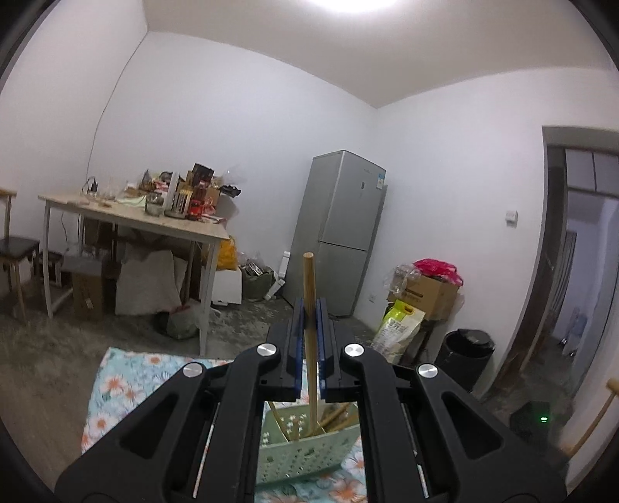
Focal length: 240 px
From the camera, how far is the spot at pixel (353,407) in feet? 0.9 feet.
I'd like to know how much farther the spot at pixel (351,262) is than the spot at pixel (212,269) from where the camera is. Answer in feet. 4.0 feet.
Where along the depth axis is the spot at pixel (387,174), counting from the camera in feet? 8.2 feet.
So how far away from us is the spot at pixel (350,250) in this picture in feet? 7.7 feet.
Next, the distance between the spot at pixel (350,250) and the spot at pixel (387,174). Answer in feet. 3.3 feet.
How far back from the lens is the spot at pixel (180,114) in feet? 6.3 feet.
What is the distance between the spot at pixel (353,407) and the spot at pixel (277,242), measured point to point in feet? 7.8 feet.
